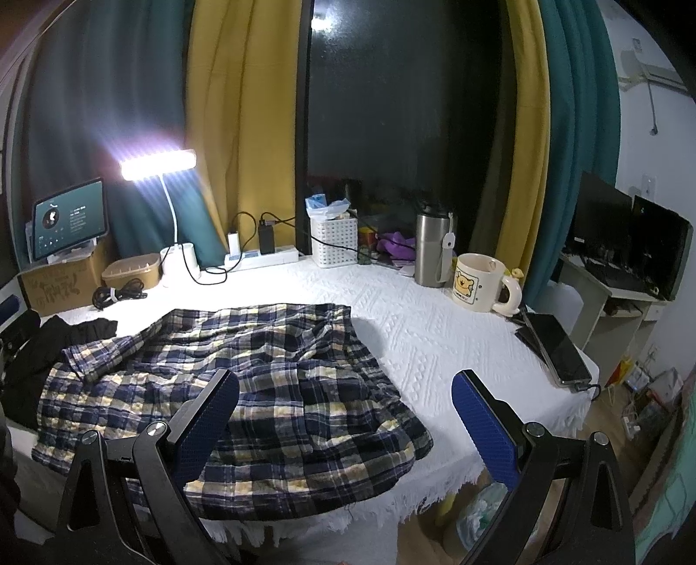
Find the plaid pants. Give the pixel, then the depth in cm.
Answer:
[262, 382], 25.0 cm

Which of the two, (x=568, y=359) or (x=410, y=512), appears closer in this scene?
(x=410, y=512)

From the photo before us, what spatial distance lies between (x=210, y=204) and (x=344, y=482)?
595 mm

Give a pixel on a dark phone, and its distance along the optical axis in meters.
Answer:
(562,347), 0.314 meters

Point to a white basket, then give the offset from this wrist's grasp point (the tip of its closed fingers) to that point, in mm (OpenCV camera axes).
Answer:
(334, 239), offset (-28, -169, 467)

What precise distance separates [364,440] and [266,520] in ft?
0.359

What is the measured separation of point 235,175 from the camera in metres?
0.566

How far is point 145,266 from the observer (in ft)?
1.649

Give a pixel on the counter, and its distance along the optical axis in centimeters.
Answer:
[433,340], 38.3 centimeters

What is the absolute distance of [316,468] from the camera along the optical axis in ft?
0.603

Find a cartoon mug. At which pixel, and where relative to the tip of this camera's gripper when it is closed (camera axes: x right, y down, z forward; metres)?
(478, 282), offset (0.227, -0.063, 0.295)

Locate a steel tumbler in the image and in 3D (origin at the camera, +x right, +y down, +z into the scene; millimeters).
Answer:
(431, 249), at (164, -93, 492)

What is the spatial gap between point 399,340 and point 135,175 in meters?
0.572

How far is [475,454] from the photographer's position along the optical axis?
217mm

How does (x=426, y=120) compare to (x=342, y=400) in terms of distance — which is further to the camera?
(x=426, y=120)

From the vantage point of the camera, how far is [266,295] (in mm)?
512

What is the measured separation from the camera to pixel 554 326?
14.01 inches

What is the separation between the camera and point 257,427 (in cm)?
20.6

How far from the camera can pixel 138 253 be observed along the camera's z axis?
0.561m

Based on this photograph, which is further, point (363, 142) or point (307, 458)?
point (363, 142)

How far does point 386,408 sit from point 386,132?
0.681 m

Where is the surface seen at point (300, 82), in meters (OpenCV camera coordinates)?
(-0.103, -0.482, 0.450)

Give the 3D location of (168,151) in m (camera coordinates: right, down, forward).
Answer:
(-0.367, -0.302, 0.400)
